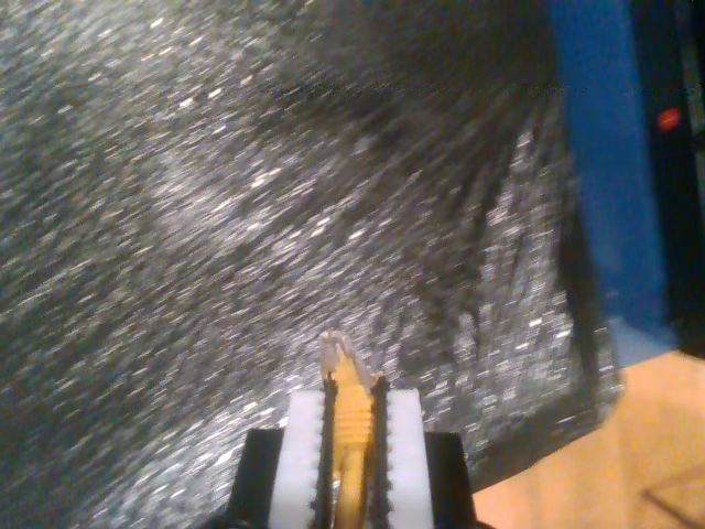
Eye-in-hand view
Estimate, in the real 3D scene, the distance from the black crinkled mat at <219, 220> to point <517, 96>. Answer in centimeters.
16.0 cm
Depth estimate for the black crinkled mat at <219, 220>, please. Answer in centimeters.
30.5 cm
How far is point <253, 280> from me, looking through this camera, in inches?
12.3 in
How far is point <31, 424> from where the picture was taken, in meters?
0.290 m
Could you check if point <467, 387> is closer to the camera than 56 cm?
yes
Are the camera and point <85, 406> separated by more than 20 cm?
yes
